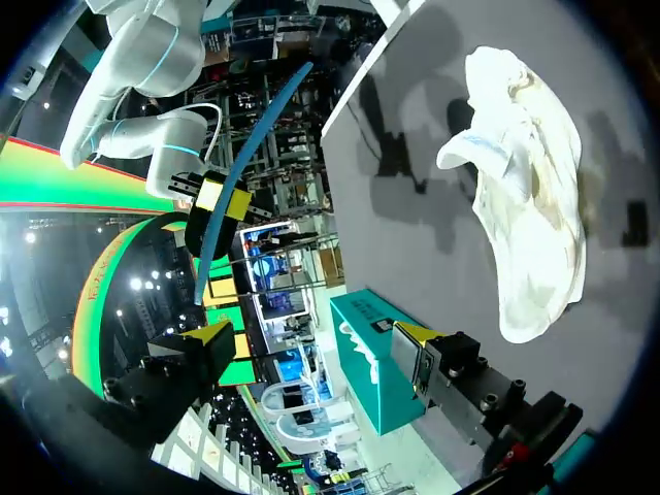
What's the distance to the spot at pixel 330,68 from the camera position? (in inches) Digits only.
78.2

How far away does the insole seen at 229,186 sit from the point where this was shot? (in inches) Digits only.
5.9

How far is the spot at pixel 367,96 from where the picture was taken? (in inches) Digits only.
17.5

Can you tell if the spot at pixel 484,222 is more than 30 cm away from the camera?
No.

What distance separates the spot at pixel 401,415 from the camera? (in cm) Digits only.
39.5

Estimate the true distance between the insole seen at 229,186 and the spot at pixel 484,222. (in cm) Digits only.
20.2

